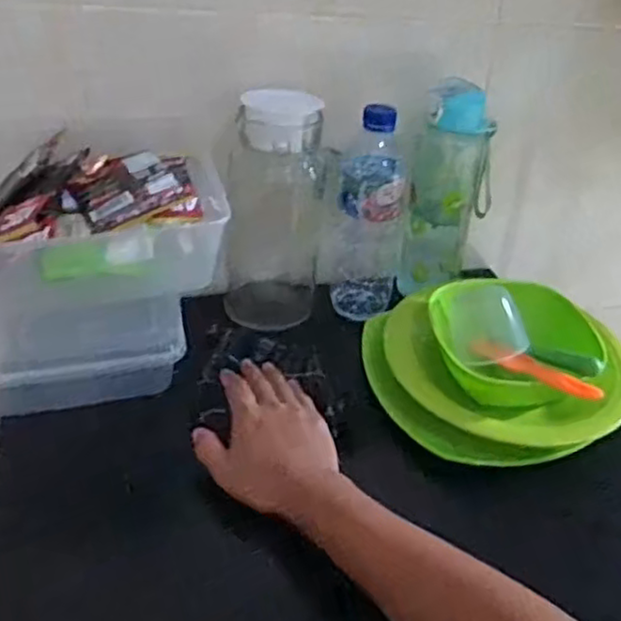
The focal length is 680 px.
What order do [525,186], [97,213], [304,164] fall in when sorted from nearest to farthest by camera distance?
[97,213]
[304,164]
[525,186]

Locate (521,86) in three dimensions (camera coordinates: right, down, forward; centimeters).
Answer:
(27.1, -28.7, 81.2)

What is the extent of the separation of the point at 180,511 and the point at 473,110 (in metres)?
0.45

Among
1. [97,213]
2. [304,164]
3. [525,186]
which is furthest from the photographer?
[525,186]

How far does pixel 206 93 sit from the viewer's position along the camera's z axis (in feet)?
2.11

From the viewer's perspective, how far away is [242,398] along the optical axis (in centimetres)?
56.6

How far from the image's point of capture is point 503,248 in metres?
0.95

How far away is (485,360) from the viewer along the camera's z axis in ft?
2.04

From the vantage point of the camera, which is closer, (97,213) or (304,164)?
(97,213)

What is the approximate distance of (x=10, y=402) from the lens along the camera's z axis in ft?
2.00

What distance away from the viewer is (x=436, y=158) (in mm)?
701

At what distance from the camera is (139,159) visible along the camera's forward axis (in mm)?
586

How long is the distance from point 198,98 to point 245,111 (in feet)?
0.22

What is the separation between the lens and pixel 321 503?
18.90 inches

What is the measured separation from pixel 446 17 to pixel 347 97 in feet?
0.44

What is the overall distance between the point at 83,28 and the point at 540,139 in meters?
0.55

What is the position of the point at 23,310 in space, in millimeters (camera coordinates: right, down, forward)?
(-232, -5, 599)

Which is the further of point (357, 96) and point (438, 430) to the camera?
point (357, 96)

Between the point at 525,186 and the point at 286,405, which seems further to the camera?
the point at 525,186

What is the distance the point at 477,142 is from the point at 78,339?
0.41 metres

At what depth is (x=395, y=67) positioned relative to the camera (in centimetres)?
67.4

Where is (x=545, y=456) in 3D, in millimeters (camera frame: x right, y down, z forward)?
(194, 116, 558)

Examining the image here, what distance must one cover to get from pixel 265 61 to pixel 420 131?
0.18m
